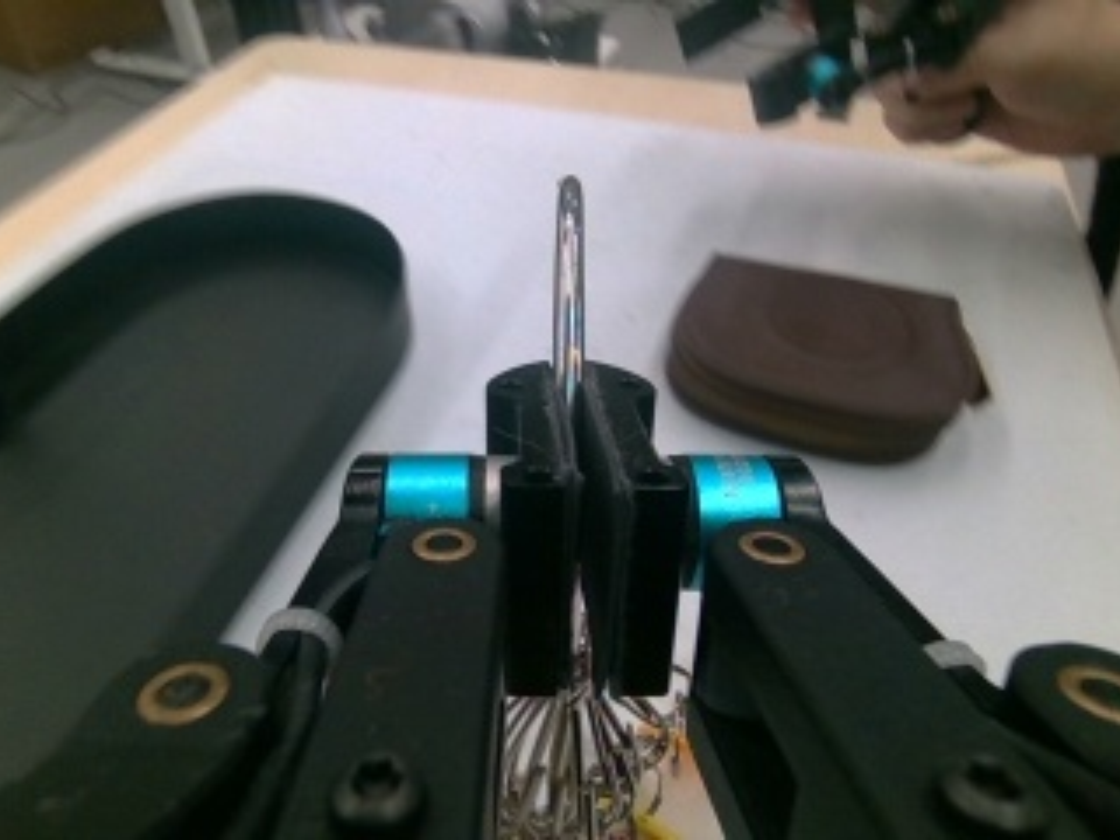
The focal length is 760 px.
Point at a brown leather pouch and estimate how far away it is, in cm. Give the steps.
Position in the image: (824, 358)
Edge pixels: (672, 335), (985, 394)
Size in pixels = sqrt((985 - 672)^2 + (394 - 335)^2) = 319 px
Real size: about 11.1 cm
Distance from the camera = focal length * real size / size in pixels = 760 * 11.1 / 319 = 26.4 cm
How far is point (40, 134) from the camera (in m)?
1.878
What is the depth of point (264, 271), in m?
0.368
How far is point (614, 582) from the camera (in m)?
0.084
